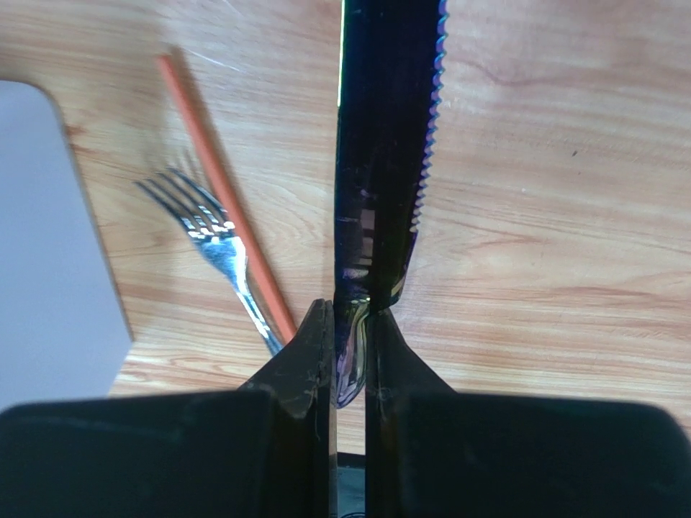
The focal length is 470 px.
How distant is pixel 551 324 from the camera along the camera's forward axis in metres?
0.220

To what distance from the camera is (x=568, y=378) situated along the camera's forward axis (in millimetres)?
245

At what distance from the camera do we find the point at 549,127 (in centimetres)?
16.0

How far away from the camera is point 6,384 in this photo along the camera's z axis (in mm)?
153

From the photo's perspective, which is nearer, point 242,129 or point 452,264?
point 242,129

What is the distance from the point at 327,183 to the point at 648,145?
11.7cm

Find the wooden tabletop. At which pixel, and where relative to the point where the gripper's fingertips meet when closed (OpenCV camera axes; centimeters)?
(605,215), offset (10.0, -3.4, 3.1)

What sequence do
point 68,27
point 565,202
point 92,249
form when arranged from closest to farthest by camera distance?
point 68,27 → point 565,202 → point 92,249

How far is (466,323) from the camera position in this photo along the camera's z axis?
224 mm

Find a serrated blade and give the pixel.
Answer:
[384, 162]

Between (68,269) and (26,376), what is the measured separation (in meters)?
0.042

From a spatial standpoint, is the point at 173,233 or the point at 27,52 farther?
the point at 173,233

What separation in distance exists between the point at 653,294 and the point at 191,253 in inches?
8.18

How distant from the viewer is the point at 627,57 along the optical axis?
0.144 metres

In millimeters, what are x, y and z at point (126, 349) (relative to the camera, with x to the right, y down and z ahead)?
(-112, 46, 241)

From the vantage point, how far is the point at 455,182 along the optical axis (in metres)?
0.176

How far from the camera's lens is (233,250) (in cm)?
20.4

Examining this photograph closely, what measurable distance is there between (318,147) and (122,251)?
4.13 inches

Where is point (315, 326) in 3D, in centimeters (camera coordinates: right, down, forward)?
(-0.8, 1.7, 12.0)
